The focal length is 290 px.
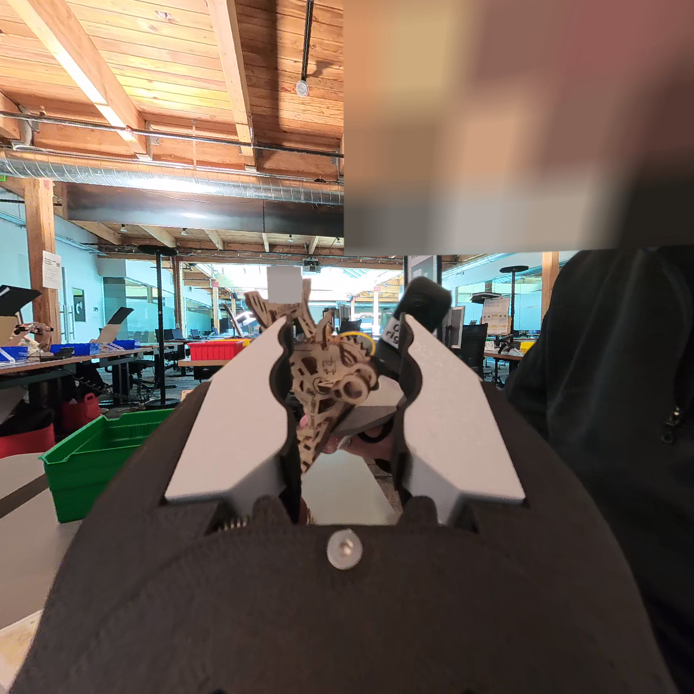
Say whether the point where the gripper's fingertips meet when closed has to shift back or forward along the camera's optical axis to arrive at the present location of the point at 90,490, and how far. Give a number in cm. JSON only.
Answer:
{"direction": "forward", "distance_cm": 26.3}

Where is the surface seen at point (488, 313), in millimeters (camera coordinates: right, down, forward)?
(1686, -393, 3460)

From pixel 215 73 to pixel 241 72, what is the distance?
61.0cm

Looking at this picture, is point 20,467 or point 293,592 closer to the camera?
point 293,592

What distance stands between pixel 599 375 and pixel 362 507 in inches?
13.68

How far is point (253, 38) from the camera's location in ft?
8.252

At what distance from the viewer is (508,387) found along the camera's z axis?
1.445ft

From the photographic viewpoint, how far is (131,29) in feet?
7.970

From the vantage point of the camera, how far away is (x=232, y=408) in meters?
0.081

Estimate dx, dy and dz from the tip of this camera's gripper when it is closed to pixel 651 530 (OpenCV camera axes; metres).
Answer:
(0.219, 0.147, 0.058)

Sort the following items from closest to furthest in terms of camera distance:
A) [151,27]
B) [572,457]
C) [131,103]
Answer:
[572,457] → [151,27] → [131,103]

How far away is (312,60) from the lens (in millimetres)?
2713

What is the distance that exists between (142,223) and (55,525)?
4.540 metres

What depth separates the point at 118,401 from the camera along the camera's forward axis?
369.7 centimetres

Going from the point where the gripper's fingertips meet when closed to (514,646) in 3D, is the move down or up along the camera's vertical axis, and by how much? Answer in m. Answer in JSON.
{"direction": "down", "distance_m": 0.056}

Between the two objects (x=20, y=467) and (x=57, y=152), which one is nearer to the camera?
(x=20, y=467)

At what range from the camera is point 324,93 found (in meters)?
3.093

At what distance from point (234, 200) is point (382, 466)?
4644mm

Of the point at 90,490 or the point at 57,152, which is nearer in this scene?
the point at 90,490

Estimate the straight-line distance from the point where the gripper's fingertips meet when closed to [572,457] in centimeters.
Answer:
29.2

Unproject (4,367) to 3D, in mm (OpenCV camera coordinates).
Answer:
(-2148, 126, 1828)

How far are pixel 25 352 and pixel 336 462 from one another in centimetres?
309.8

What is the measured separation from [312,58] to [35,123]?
10.920ft

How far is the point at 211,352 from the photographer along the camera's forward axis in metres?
1.730

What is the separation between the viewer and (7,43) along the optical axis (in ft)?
8.341

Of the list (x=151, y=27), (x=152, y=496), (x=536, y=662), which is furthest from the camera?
(x=151, y=27)

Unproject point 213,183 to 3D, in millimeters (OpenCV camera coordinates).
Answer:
(-1604, -1960, 3498)
